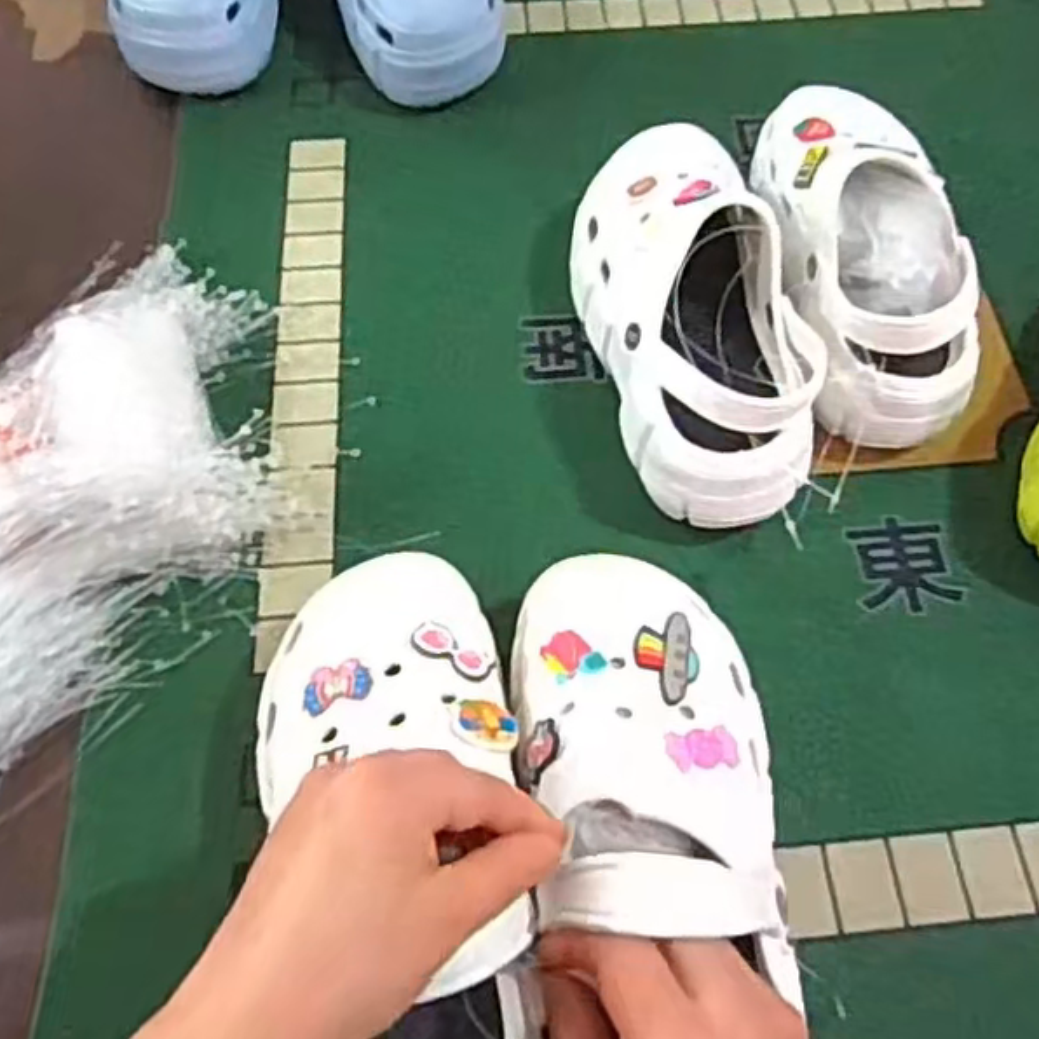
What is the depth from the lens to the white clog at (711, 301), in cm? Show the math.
Edges: (632, 135), (770, 519)
Real span across the line of sight ≈ 23.6 cm
Span in pixels = √((770 − 632)² + (519 − 135)²) = 408 px
Focal length ≈ 1070 px
Depth = focal length × real span ÷ span in pixels = 1070 × 23.6 ÷ 408 = 61.9 cm
